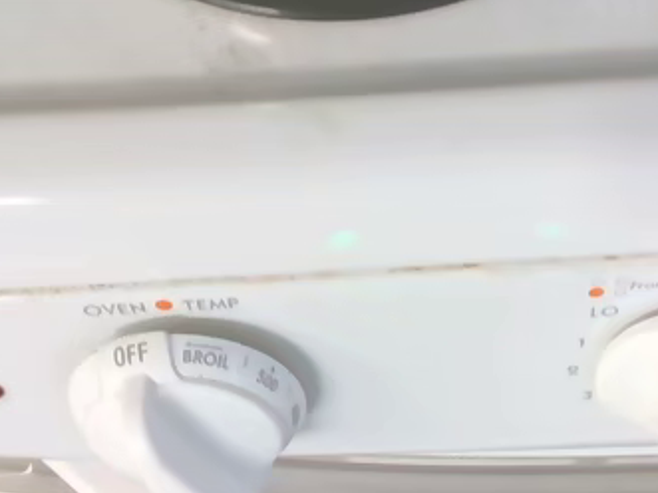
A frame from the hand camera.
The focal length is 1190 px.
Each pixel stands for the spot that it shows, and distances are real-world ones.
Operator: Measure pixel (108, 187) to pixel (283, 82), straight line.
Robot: 4.7 centimeters
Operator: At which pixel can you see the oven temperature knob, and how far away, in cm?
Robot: (171, 422), 28.7 centimeters
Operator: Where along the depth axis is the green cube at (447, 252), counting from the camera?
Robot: I don't see a green cube.
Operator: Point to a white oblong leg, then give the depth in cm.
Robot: I can't see the white oblong leg here.
